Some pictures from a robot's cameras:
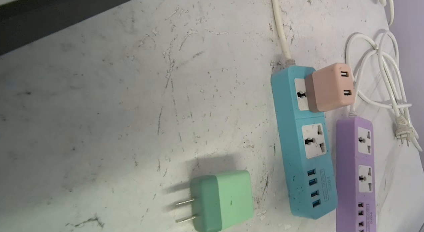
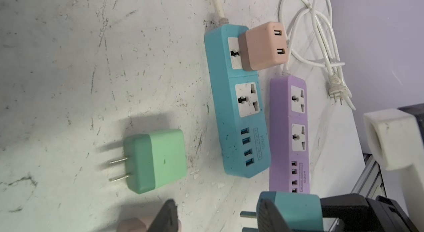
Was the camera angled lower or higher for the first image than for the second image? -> higher
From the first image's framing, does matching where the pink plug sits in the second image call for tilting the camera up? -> no
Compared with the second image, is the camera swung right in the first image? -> no
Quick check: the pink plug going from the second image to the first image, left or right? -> right
